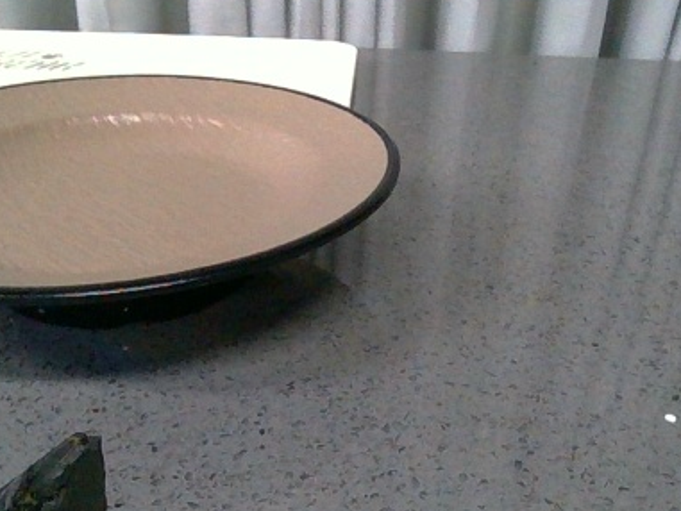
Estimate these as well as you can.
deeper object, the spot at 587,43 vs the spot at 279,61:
The spot at 587,43.
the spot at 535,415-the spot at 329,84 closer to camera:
The spot at 535,415.
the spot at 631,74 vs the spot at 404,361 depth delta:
39.8 centimetres.
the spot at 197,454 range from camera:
19.8 centimetres.
